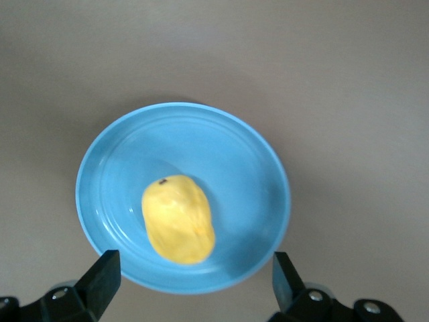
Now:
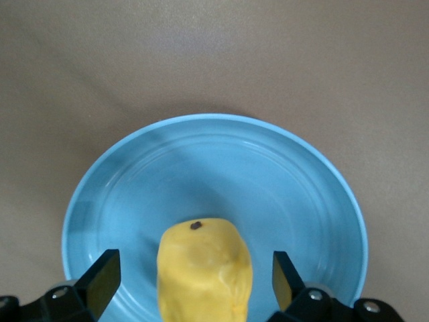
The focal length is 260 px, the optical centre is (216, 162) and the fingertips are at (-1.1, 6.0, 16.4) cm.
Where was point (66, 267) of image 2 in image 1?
[82, 223]
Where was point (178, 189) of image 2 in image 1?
[152, 159]
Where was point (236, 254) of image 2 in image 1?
[191, 195]
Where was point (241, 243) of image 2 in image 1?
[196, 188]
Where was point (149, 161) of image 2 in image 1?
[129, 141]
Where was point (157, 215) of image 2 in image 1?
[140, 179]
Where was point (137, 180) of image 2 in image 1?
[122, 156]
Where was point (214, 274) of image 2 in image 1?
[178, 210]
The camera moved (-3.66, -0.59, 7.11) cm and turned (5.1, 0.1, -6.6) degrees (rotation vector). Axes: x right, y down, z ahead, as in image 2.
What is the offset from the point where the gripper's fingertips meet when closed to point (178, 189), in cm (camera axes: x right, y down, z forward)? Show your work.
Match in image 1: (152, 159)
Lens distortion: small
Corrected for the turn = (152, 159) rotated by (-5.1, -0.1, 6.6) degrees = (151, 175)
Parallax in x = 151 − 178 = -27 px
Pixels from centre = 151 − 216 = -65 px
Depth = (focal length × move right − pixels from centre × move ahead) / parallax = (260 × (-3.66) − (-65) × 7.11) / (-27) = (-951.6 − (-462.15)) / (-27) = -489.45 / (-27) = 18.1 cm
Right of the camera = (x − centre x) × depth / focal length = (178 − 216) × 18.1 / 260 = -2.6 cm
Down from the camera = (y − centre y) × depth / focal length = (189 − 162) × 18.1 / 260 = 1.9 cm
From the fingertips = (right, down, depth) − fingertips = (-2.6, 1.9, 18.1) − (-1.1, 6.0, 16.4) = (-1.5, -4.1, 1.7) cm
Between the fingers? no
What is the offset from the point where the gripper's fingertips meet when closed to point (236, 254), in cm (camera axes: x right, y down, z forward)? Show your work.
Match in image 1: (191, 195)
Lens distortion: small
Corrected for the turn = (191, 195) rotated by (-5.1, -0.1, 6.6) degrees = (185, 216)
Parallax in x = 185 − 236 = -51 px
Pixels from centre = 185 − 216 = -31 px
Depth = (focal length × move right − pixels from centre × move ahead) / parallax = (260 × (-3.66) − (-31) × 7.11) / (-51) = (-951.6 − (-220.41)) / (-51) = -731.19 / (-51) = 14.3 cm
Right of the camera = (x − centre x) × depth / focal length = (236 − 216) × 14.3 / 260 = 1.1 cm
Down from the camera = (y − centre y) × depth / focal length = (254 − 162) × 14.3 / 260 = 5.1 cm
From the fingertips = (right, down, depth) − fingertips = (1.1, 5.1, 14.3) − (-1.1, 6.0, 16.4) = (2.2, -0.9, -2.1) cm
Between the fingers? maybe
